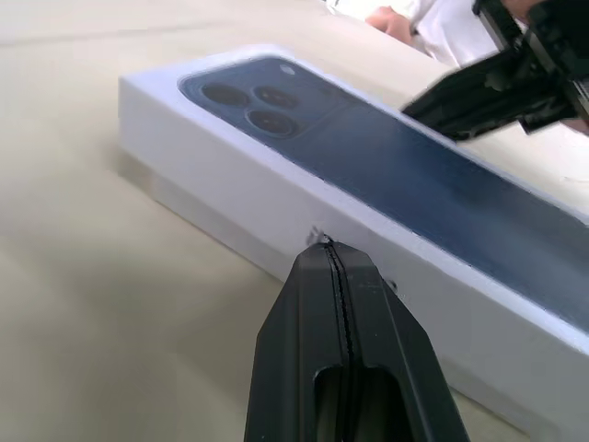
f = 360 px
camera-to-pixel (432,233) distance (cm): 9.7
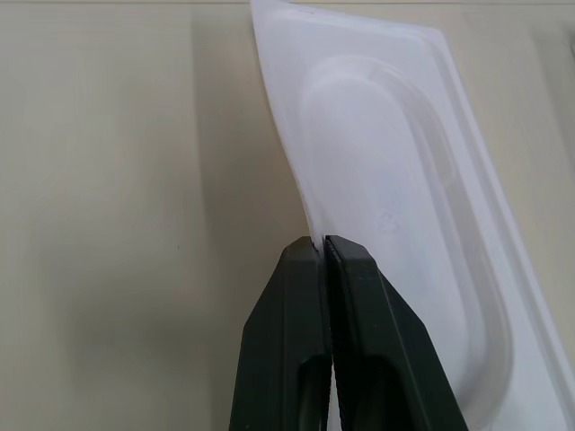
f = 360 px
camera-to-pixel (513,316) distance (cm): 12.5
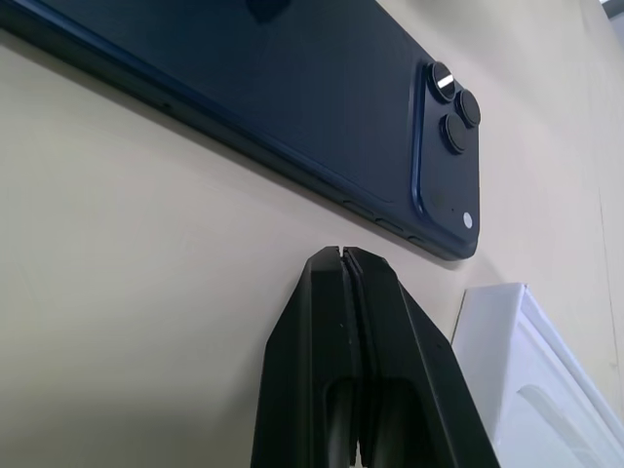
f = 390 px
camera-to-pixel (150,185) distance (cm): 8.1
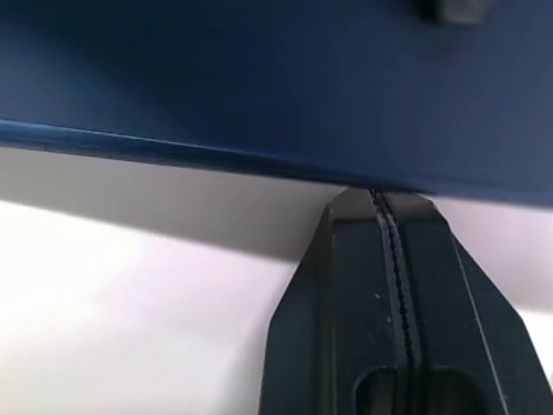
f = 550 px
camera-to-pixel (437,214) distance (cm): 7.3
